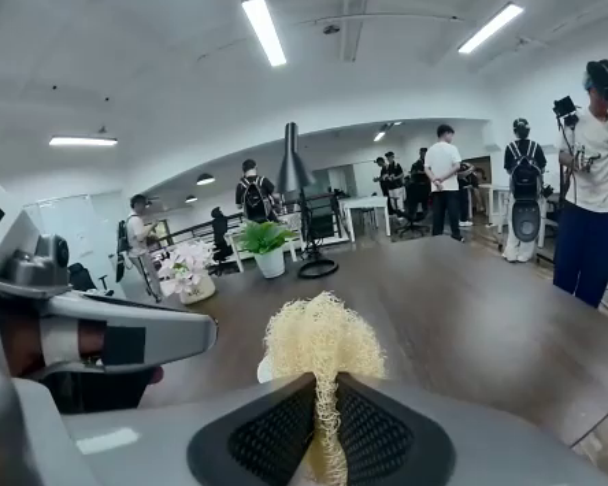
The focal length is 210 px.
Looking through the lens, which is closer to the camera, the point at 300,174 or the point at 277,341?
the point at 277,341

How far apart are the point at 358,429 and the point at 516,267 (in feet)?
1.906

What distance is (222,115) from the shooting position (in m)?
3.304

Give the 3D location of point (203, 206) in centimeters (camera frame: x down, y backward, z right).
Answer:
(-86.7, -460.6, -228.1)

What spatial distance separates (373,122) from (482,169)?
7.369 ft

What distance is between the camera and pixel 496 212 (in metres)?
2.687

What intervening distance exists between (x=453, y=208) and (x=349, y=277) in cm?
263.9

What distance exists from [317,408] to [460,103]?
465.3 centimetres

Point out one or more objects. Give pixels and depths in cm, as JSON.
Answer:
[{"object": "scrubber", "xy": [322, 338], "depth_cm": 10.4}]

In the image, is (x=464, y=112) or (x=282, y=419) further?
(x=464, y=112)

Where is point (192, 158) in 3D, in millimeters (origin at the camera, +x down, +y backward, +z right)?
(-1591, -3623, -2065)

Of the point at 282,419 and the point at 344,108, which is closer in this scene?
the point at 282,419

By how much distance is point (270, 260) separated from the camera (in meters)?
0.692

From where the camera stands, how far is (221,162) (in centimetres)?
415.4

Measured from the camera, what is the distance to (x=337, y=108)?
3.205m

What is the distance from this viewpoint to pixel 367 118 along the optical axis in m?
3.218

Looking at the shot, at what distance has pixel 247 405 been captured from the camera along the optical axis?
0.201ft

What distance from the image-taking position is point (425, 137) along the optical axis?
369.2cm
